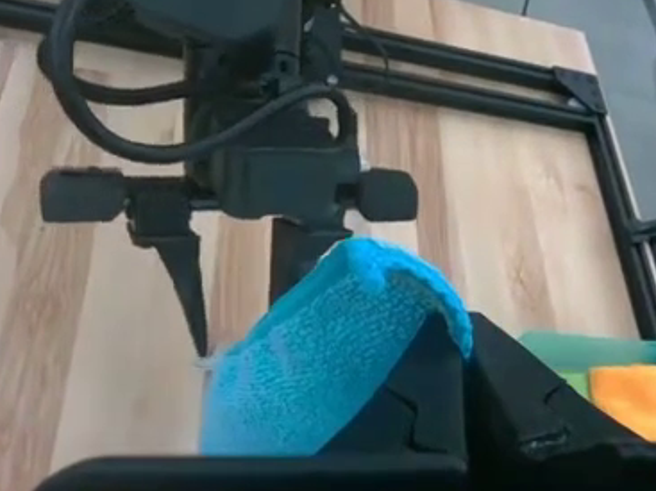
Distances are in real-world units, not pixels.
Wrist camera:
(1) How far is point (526, 165) located from point (20, 86)?
Solution: 0.478 m.
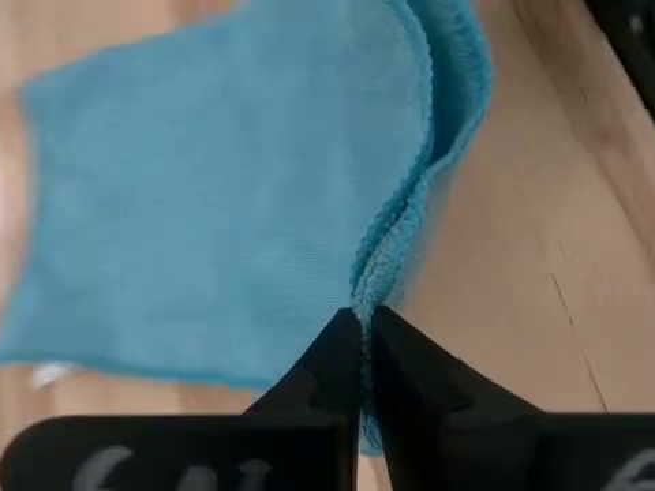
(2) How far is point (68, 160) located from point (375, 317)?
Solution: 0.256 m.
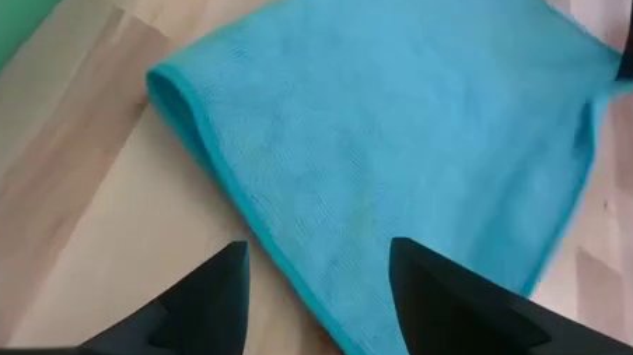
(3) How far is point (446, 49) located from point (279, 305)?
Solution: 0.197 m.
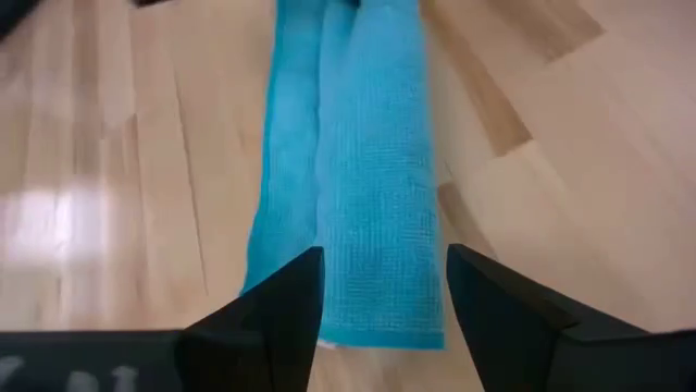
(4) How far is point (534, 97) located from point (210, 92)?
Solution: 0.197 m.
